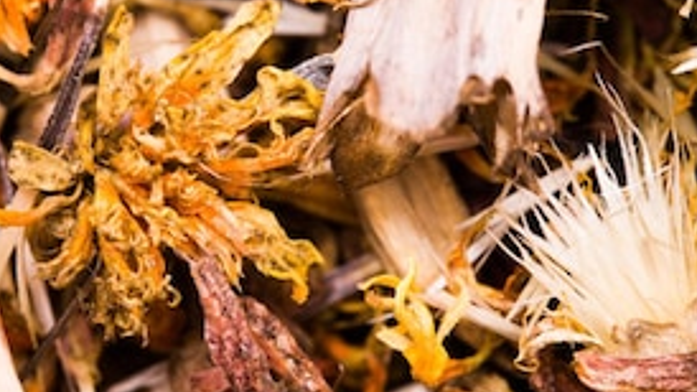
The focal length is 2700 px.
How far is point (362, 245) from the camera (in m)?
0.099
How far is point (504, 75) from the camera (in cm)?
8.8
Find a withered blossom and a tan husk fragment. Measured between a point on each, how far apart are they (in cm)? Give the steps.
Withered blossom: at (169, 174), depth ≈ 9.3 cm
Tan husk fragment: at (670, 322), depth ≈ 9.0 cm
Offset in the image plane ≈ 1.8 cm
Depth offset = 9.3 − 9.0 = 0.3 cm
Distance = √(offset in the image plane² + depth offset²) = √(1.8² + 0.3²) = 1.8 cm
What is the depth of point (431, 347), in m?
0.093
